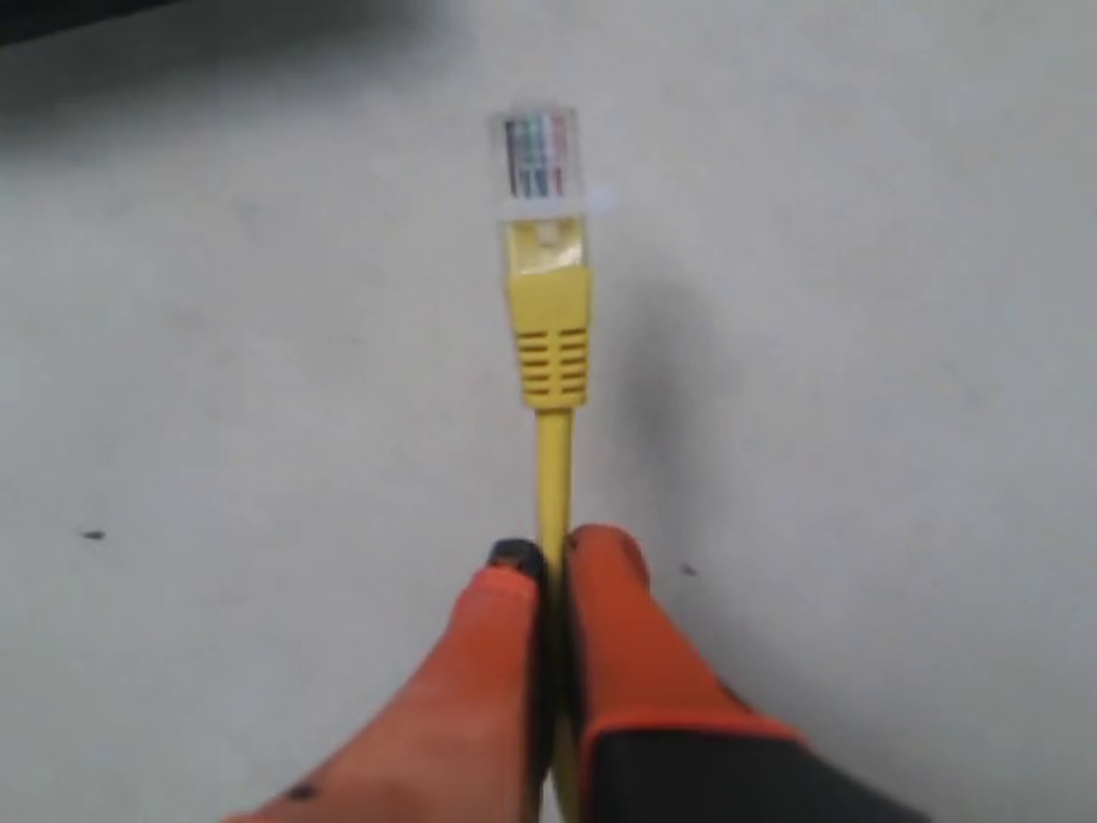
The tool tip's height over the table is 0.035 m.
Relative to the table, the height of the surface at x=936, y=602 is 0.000 m.
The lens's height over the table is 0.148 m.
